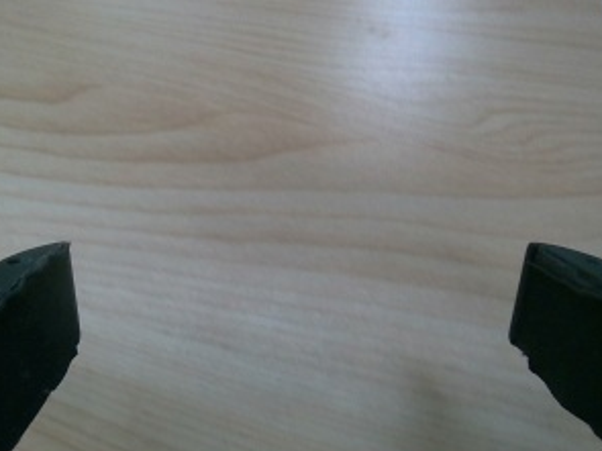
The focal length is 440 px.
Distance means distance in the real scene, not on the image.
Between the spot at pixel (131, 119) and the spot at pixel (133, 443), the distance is 109 mm.
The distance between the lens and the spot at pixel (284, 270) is 132 mm.
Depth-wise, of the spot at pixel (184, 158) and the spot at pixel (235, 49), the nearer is the spot at pixel (184, 158).
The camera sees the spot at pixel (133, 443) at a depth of 105 mm.
